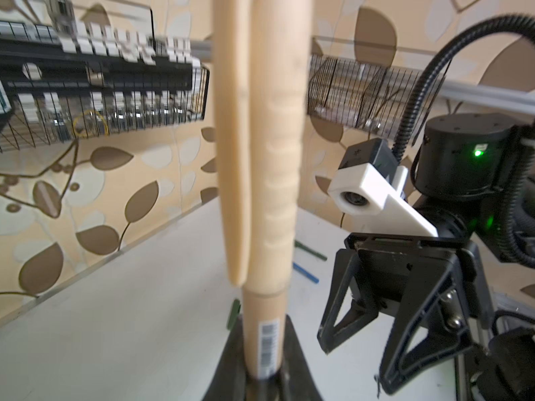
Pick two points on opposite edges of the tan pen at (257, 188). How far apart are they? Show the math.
Actual size ≈ 1.7 cm
Edge pixels: (219, 188), (298, 189)
Size in pixels = √((298 - 219)² + (189 - 188)²) = 79 px
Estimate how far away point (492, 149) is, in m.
0.17
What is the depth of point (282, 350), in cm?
7.1
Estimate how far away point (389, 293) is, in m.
0.20
